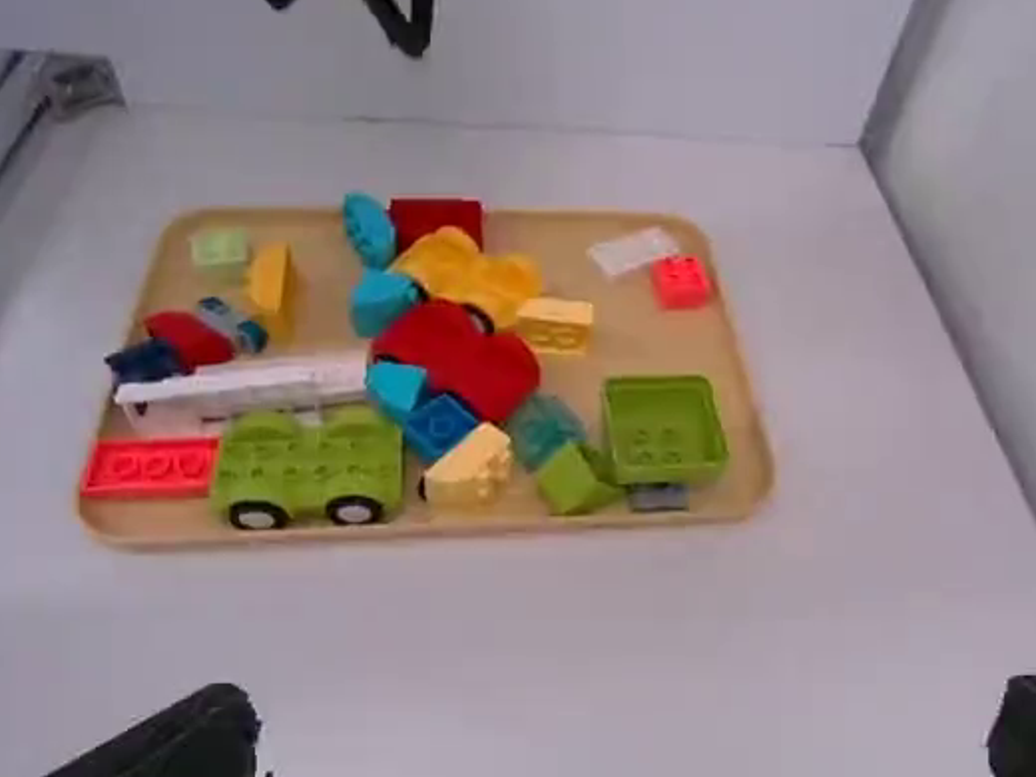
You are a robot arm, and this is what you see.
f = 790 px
open gripper how much for the green box-shaped brick? Report lengths in metres. 0.067 m.
the depth at the green box-shaped brick? Report lengths in metres. 0.442 m.
